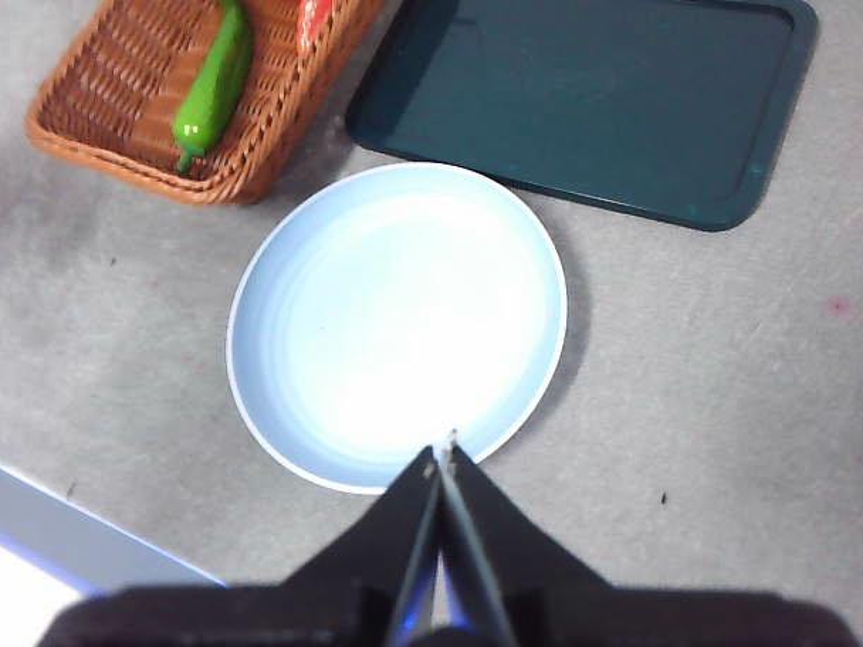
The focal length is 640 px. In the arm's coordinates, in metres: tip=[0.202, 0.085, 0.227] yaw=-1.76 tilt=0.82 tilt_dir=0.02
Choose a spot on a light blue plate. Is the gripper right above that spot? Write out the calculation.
Light blue plate: pixel (396, 322)
Going straight down, the gripper lands at: (531, 578)
Gap right in the image ≈ -0.073 m
Gap up in the image ≈ 0.142 m
Image right, in the arm's axes = (cos(yaw), sin(yaw)) = (cos(-1.76), sin(-1.76)) = (-0.188, -0.982)
Image up, in the arm's axes = (-sin(yaw), cos(yaw)) = (0.982, -0.188)
Move = gap right * image right + gap up * image up = -0.073 * (-0.188, -0.982) + 0.142 * (0.982, -0.188) = (0.153, 0.045) m
Goal = tip + move = (0.202, 0.085) + (0.153, 0.045) = (0.355, 0.130) m
Length of the move = sqrt(0.153^2 + 0.045^2) = 0.159 m
Lined up (within 0.02 m)? 0.159 >= 0.02, so no
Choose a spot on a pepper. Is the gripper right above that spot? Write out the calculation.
Pepper: pixel (207, 107)
Going straight down, the gripper lands at: (531, 578)
Gap right in the image ≈ -0.197 m
Gap up in the image ≈ 0.292 m
Image right, in the arm's axes = (cos(yaw), sin(yaw)) = (cos(-1.76), sin(-1.76)) = (-0.188, -0.982)
Image up, in the arm's axes = (-sin(yaw), cos(yaw)) = (0.982, -0.188)
Move = gap right * image right + gap up * image up = -0.197 * (-0.188, -0.982) + 0.292 * (0.982, -0.188) = (0.324, 0.139) m
Goal = tip + move = (0.202, 0.085) + (0.324, 0.139) = (0.526, 0.224) m
Length of the move = sqrt(0.324^2 + 0.139^2) = 0.353 m
Lined up (within 0.02 m)? 0.353 >= 0.02, so no
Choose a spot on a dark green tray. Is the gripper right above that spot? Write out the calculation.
Dark green tray: pixel (643, 107)
Going straight down, the gripper lands at: (531, 578)
Gap right in the image ≈ 0.081 m
Gap up in the image ≈ 0.264 m
Image right, in the arm's axes = (cos(yaw), sin(yaw)) = (cos(-1.76), sin(-1.76)) = (-0.188, -0.982)
Image up, in the arm's axes = (-sin(yaw), cos(yaw)) = (0.982, -0.188)
Move = gap right * image right + gap up * image up = 0.081 * (-0.188, -0.982) + 0.264 * (0.982, -0.188) = (0.244, -0.129) m
Goal = tip + move = (0.202, 0.085) + (0.244, -0.129) = (0.446, -0.044) m
Length of the move = sqrt(0.244^2 + (-0.129)^2) = 0.276 m
Lined up (within 0.02 m)? 0.276 >= 0.02, so no
